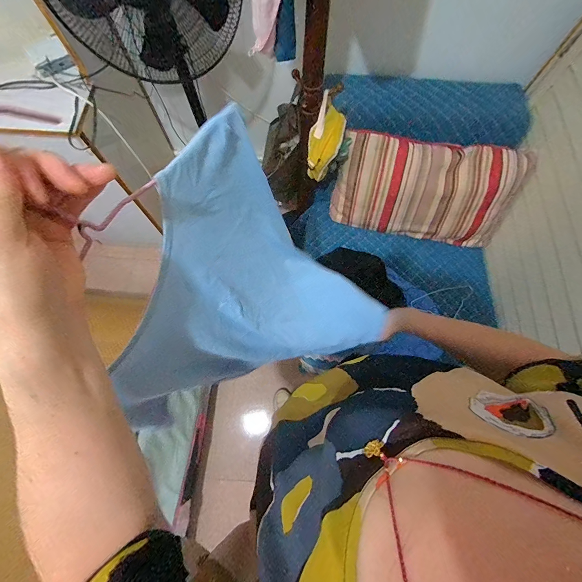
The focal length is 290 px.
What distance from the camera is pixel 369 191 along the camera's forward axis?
1085mm

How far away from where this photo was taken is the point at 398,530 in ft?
0.532

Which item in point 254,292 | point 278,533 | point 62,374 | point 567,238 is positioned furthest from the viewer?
point 567,238

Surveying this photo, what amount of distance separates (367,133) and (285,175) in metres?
0.354

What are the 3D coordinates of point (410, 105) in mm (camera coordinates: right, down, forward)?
(422, -655, 1013)

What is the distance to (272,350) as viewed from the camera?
20.65 inches

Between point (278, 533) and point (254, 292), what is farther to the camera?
point (254, 292)

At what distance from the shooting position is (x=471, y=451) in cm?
18.8

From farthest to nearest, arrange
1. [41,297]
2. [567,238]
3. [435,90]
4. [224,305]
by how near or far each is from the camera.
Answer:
[435,90], [567,238], [224,305], [41,297]

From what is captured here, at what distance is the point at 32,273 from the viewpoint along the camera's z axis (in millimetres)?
174

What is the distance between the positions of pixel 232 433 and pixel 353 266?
940mm

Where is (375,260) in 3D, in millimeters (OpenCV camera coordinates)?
(316, -115, 1078)

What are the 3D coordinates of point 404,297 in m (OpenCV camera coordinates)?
(0.421, 0.025, 1.065)

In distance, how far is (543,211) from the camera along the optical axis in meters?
1.016

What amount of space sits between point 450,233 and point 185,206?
3.658 ft

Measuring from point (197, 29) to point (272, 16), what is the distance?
1.318 ft

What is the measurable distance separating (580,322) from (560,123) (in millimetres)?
595

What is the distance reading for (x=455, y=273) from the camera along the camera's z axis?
1121 millimetres

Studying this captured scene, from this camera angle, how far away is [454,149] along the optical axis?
3.203 ft

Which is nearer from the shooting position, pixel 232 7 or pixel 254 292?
pixel 254 292

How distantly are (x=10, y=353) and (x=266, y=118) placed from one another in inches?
53.92

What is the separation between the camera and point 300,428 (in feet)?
1.104
